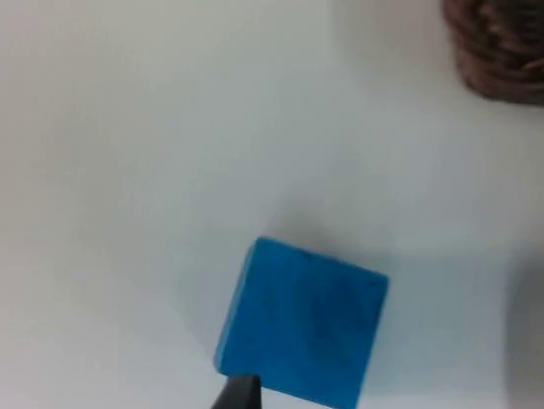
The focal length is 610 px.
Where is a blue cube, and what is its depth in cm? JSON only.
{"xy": [301, 323], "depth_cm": 20.4}
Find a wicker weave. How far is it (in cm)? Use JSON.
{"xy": [524, 50], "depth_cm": 20.2}
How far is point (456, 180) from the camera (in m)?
0.269
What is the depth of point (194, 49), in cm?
26.0
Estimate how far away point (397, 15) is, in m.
0.275
